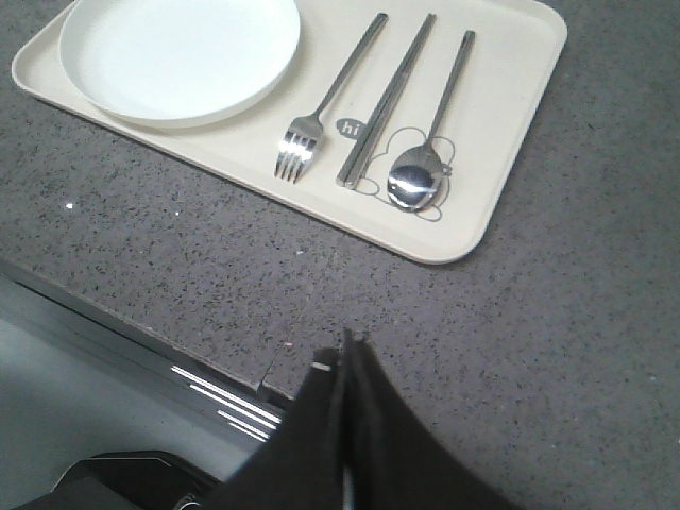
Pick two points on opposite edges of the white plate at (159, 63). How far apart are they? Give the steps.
Physical size: about 17.0 cm
Edge pixels: (62, 63), (288, 63)
Apparent size = 288 - 62 = 226 px
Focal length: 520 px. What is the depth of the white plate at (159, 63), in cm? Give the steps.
Depth = focal length * physical size / apparent size = 520 * 17.0 / 226 = 39.1 cm
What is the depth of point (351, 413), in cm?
8.9
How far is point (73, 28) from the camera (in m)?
0.417
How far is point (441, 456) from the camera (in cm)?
7.3
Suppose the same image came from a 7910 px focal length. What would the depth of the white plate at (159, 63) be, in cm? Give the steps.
Depth = focal length * physical size / apparent size = 7910 * 17.0 / 226 = 595.0 cm
